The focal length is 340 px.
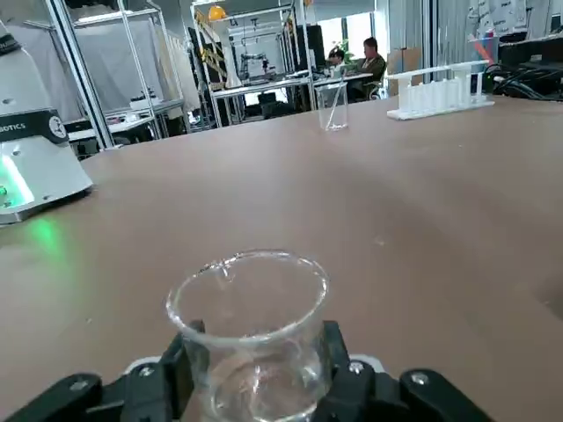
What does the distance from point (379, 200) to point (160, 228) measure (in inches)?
9.93

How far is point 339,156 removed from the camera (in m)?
0.565

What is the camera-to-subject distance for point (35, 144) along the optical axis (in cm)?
52.4

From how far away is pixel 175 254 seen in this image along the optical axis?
32.8 centimetres

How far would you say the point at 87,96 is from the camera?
3.679 ft

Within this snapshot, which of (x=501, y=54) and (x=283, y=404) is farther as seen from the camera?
(x=501, y=54)

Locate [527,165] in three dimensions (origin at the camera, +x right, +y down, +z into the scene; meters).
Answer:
(0.286, -0.055, 0.394)

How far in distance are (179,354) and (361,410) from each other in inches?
2.66

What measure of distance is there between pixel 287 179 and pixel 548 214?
30.7 centimetres

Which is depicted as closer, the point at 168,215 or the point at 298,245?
the point at 298,245

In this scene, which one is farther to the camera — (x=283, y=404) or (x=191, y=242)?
(x=191, y=242)

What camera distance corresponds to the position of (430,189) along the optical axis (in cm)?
37.5

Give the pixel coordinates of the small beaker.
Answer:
[249, 331]

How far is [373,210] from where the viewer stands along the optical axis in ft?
1.140

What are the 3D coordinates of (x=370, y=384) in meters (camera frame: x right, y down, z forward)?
(0.026, 0.050, 0.098)

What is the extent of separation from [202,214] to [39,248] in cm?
19.6

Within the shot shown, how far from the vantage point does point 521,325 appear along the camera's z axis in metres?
0.182

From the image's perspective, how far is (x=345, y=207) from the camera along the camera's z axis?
367 mm
